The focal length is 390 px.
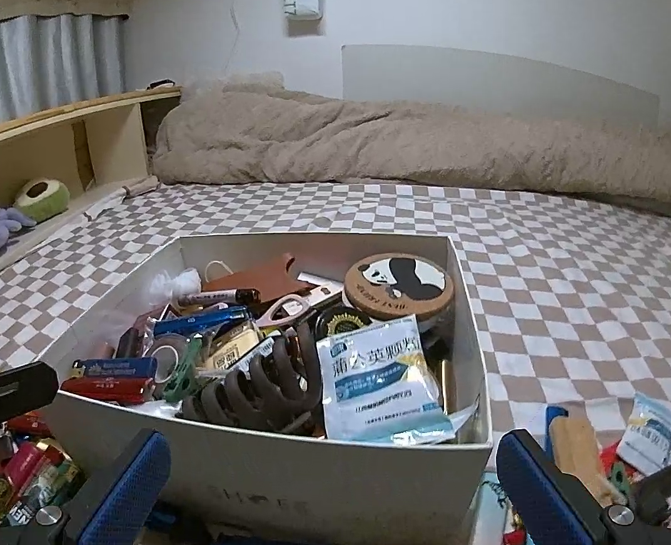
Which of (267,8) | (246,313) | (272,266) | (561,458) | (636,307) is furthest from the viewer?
(267,8)

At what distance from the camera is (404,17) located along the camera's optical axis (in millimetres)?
1055

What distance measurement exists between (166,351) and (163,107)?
119.2 centimetres

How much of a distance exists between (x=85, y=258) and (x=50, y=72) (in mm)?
825

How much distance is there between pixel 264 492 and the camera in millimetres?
185

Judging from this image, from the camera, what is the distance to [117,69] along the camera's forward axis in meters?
1.200

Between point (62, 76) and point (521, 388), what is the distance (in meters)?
1.488

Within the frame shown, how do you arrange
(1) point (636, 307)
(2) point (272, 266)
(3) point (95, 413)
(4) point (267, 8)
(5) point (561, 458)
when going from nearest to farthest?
(3) point (95, 413) → (5) point (561, 458) → (2) point (272, 266) → (1) point (636, 307) → (4) point (267, 8)

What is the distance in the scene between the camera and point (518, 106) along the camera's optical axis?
1.104 meters

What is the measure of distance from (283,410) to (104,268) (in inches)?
22.18

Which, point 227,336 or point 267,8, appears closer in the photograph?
point 227,336

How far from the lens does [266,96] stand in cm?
107.3

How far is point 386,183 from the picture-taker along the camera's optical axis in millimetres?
985

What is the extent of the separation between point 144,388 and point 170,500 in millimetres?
83

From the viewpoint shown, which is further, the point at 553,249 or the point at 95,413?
the point at 553,249

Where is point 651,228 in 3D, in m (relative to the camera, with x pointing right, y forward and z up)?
(0.779, 0.715, 0.140)

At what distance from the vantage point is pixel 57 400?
0.191 metres

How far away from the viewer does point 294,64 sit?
1.186m

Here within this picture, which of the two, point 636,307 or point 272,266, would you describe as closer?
point 272,266

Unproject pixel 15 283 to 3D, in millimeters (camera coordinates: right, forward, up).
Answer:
(-597, 540, 3)

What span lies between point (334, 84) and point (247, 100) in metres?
0.318

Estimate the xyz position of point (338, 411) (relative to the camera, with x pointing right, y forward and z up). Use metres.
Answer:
(0.002, 0.204, -0.076)

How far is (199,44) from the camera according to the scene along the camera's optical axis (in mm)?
1189
